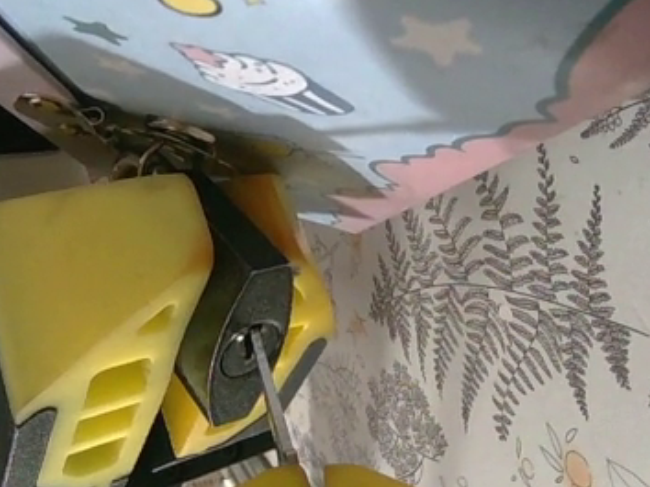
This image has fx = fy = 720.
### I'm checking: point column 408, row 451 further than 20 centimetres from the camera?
Yes.

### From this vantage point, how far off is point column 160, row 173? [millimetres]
Depth: 112 millimetres.

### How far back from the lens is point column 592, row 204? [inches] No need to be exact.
I'd say 7 inches.

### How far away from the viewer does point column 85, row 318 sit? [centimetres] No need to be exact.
10 centimetres from the camera.

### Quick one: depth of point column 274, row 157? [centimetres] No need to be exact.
11 centimetres or so.

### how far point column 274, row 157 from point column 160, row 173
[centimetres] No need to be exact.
Around 2 centimetres.

